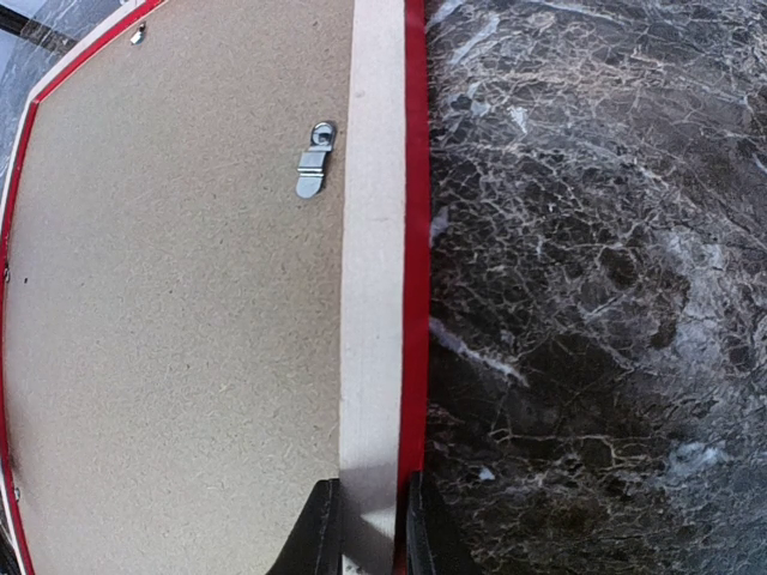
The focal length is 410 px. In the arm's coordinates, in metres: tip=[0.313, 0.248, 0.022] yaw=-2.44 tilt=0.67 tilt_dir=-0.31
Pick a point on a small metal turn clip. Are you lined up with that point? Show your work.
Small metal turn clip: pixel (313, 162)
Going straight down, the gripper lands at: (374, 496)
Gap right in the image ≈ -0.020 m
Gap up in the image ≈ 0.091 m
Image right, in the arm's axes = (cos(yaw), sin(yaw)) = (cos(-2.44), sin(-2.44)) = (-0.764, -0.645)
Image up, in the arm's axes = (-sin(yaw), cos(yaw)) = (0.645, -0.764)
Move = gap right × image right + gap up × image up = -0.020 × (-0.764, -0.645) + 0.091 × (0.645, -0.764) = (0.074, -0.057) m
New position = tip + move = (0.313, 0.248) + (0.074, -0.057) = (0.387, 0.191) m
Length of the move = √(0.074² + (-0.057)²) = 0.093 m
Lined up (within 0.02 m)? 0.093 ≥ 0.02, so no
